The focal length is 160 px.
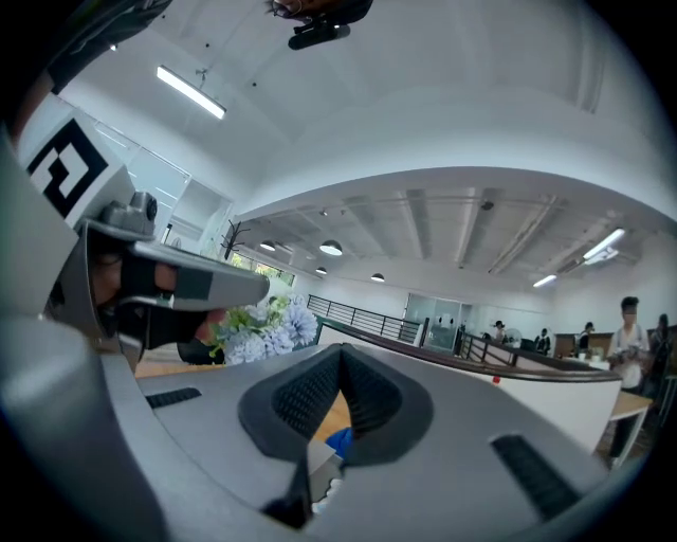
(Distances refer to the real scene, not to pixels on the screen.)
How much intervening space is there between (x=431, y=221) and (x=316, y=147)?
335.2 centimetres

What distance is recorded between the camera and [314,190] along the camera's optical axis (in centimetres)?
154.3

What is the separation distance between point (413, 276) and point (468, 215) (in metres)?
3.864

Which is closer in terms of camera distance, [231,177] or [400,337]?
[231,177]

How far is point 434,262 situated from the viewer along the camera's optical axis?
5.978 meters

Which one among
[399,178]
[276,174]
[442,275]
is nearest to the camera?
[399,178]

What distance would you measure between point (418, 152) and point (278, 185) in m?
1.937

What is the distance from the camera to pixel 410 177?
103.9 centimetres

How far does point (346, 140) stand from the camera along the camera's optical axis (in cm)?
163.1

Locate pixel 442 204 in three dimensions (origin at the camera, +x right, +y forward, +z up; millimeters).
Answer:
(2307, 3091, 1414)

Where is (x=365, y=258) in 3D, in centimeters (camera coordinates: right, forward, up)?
(126.8, 776.0, 44.9)

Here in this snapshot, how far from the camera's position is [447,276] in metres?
5.850

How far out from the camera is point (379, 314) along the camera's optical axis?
22.559 feet

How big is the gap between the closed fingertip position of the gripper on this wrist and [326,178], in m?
1.714

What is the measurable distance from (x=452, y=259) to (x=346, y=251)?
4.569 meters

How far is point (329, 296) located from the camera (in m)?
8.340

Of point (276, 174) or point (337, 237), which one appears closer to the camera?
point (276, 174)

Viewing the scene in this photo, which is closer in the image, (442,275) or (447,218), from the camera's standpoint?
(447,218)

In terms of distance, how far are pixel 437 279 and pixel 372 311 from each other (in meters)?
3.141

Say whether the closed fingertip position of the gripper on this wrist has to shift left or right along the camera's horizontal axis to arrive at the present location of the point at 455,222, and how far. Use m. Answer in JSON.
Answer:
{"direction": "right", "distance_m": 2.952}

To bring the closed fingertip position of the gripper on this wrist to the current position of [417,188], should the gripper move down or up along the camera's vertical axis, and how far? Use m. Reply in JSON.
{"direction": "up", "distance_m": 0.681}

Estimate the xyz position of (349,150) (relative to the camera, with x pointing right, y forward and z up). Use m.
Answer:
(0.108, 1.504, 1.265)

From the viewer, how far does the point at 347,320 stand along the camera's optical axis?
24.893 ft

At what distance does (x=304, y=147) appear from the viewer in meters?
2.241

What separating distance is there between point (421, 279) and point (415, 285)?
35.1 centimetres

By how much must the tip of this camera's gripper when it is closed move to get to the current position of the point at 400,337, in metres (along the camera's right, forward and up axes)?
(2.600, 6.180, -2.900)

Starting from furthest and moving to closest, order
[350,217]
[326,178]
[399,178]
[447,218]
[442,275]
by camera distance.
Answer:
[442,275] > [350,217] > [447,218] > [326,178] > [399,178]
